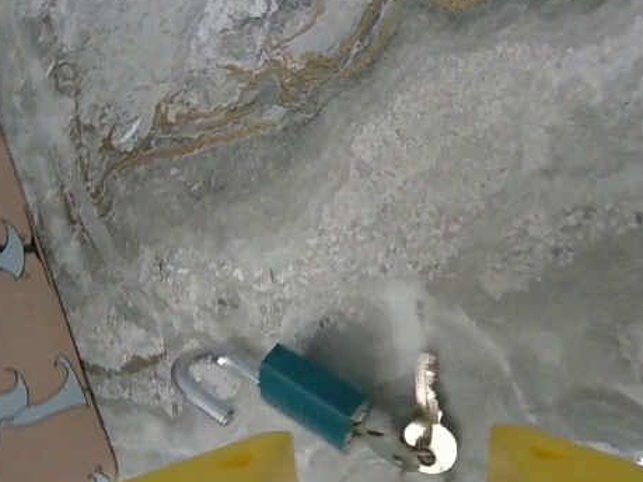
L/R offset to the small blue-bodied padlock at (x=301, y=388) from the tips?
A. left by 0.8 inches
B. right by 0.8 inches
A.
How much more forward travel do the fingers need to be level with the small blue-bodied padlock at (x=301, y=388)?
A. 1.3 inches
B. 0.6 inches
A.
